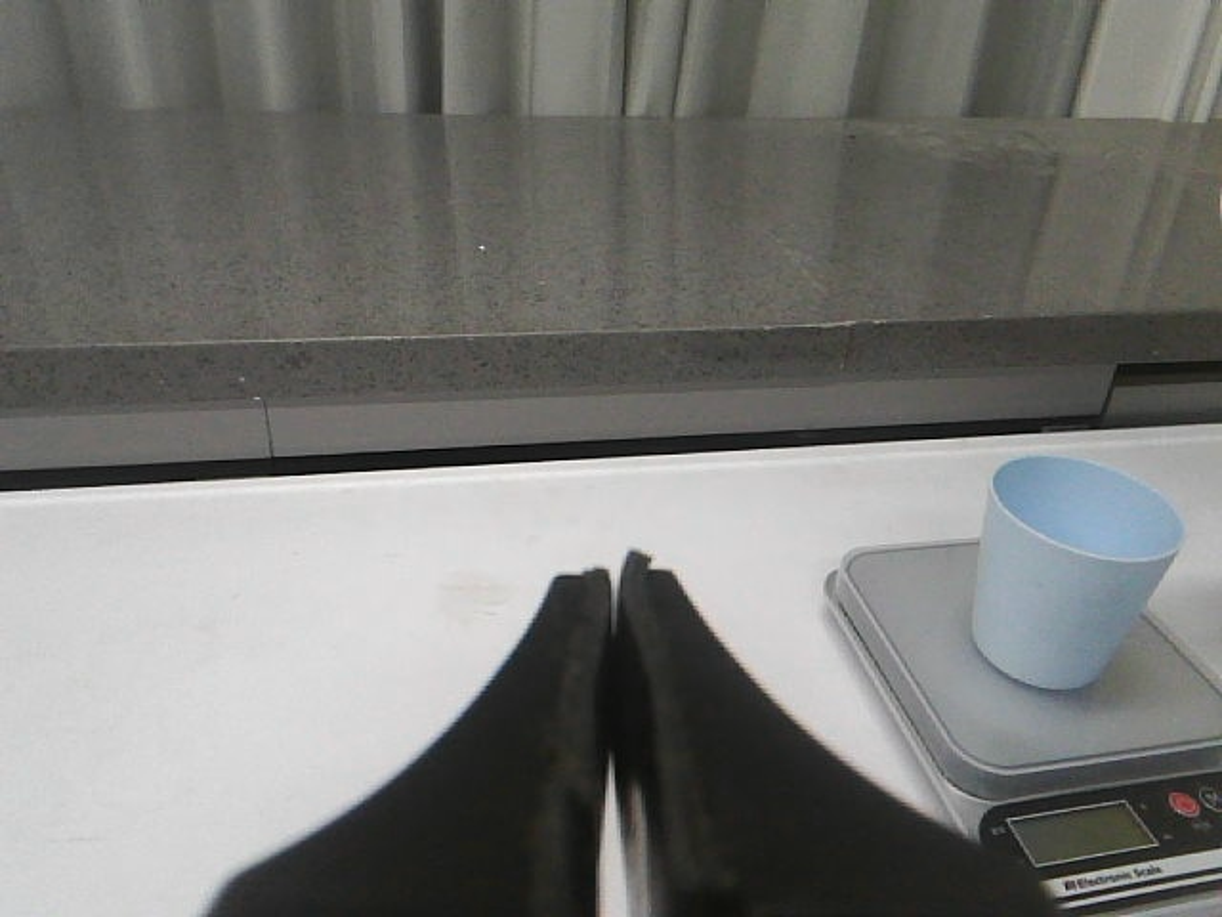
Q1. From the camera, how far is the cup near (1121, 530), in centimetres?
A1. about 41.0 centimetres

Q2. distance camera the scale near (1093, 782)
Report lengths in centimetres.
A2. about 38.7 centimetres

